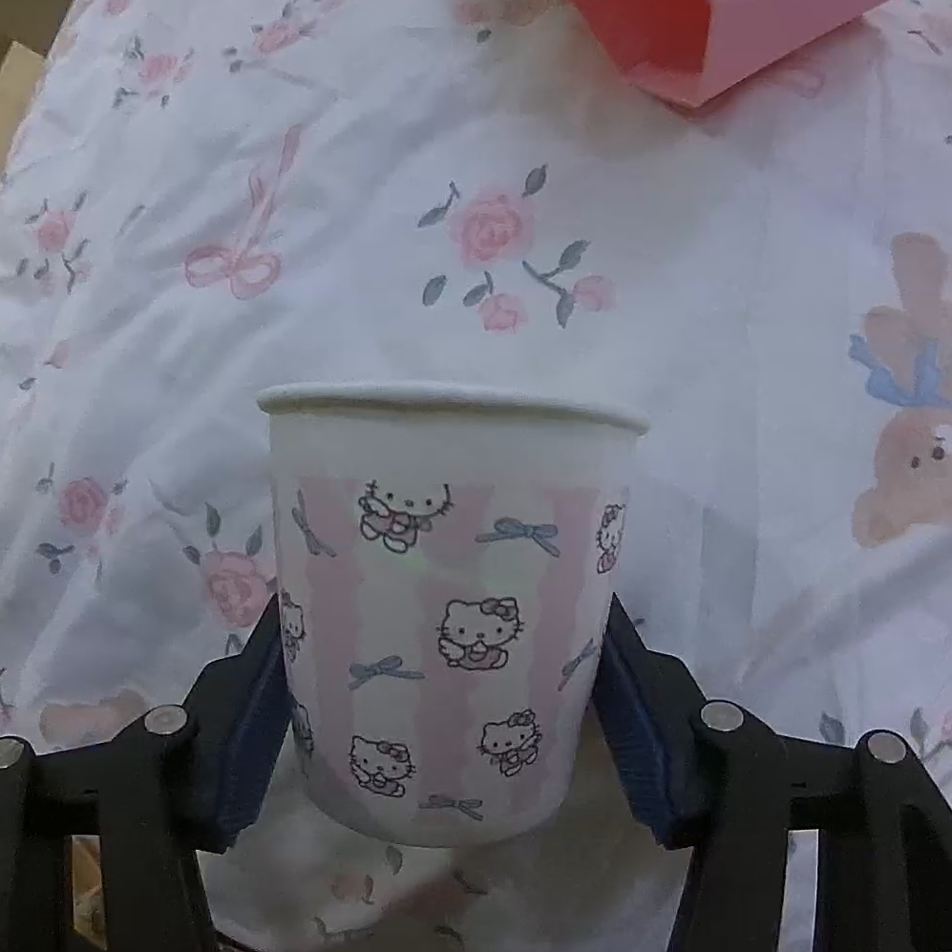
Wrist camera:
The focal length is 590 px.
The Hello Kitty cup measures 5 cm across.
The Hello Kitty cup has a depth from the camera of 8 cm.
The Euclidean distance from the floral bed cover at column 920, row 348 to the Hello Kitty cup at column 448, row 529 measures 12 cm.
